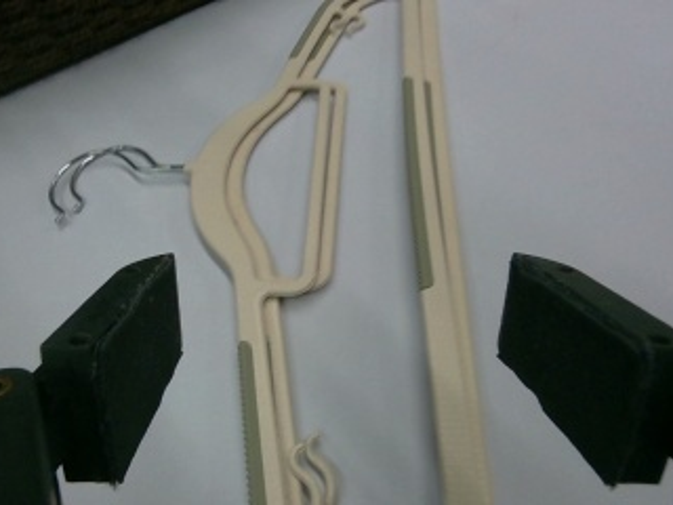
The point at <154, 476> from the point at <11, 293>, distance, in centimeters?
11.7 cm
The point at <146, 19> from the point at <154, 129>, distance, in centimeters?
12.1 cm
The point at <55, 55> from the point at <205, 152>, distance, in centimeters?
15.6 cm
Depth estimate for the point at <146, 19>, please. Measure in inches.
13.1 in
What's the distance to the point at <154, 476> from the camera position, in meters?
0.156 m
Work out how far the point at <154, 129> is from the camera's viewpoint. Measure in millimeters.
271 mm
